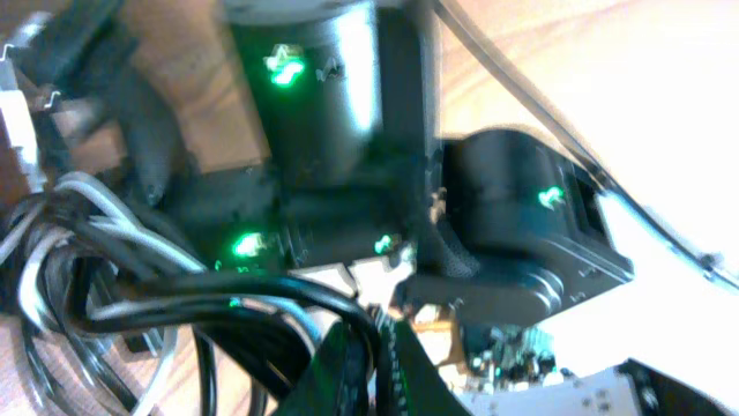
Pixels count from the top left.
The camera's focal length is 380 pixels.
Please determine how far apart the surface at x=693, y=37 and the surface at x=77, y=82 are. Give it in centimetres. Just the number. 85.9
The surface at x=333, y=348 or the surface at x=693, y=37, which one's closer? surface at x=333, y=348
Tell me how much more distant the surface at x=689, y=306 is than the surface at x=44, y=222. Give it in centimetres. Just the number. 4.1
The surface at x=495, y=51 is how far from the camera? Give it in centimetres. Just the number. 73.6
